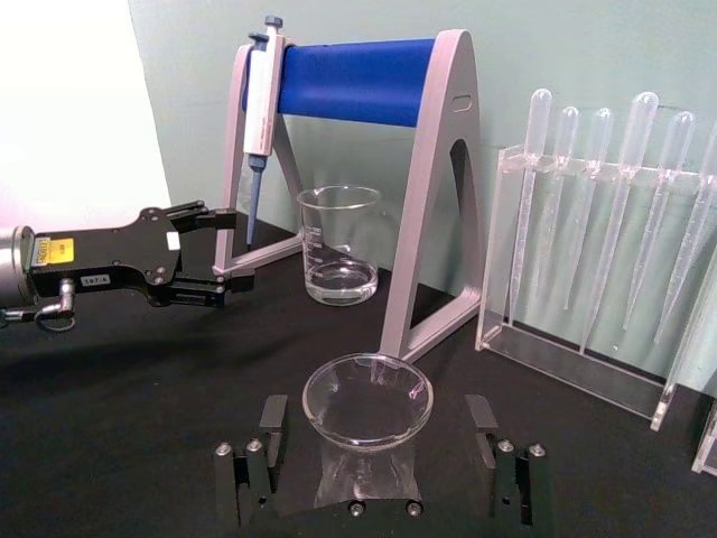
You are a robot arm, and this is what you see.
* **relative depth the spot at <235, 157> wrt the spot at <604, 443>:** 20.1 cm
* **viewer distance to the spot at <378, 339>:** 43.7 cm
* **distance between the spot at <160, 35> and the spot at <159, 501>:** 83.2 cm
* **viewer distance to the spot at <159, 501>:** 27.7 cm
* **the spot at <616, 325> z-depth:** 39.2 cm
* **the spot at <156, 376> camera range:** 38.9 cm
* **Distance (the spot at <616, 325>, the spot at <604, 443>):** 12.2 cm
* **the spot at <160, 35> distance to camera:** 81.7 cm
